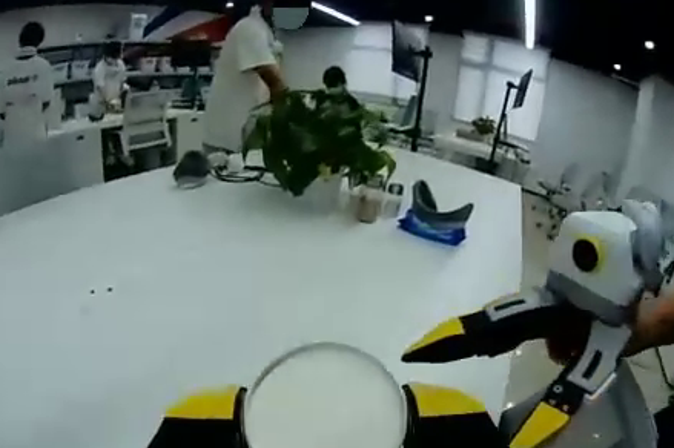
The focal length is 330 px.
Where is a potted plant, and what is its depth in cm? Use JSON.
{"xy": [315, 135], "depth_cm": 73.7}
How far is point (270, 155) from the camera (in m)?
0.81
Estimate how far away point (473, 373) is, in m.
0.40
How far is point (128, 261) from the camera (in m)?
0.55
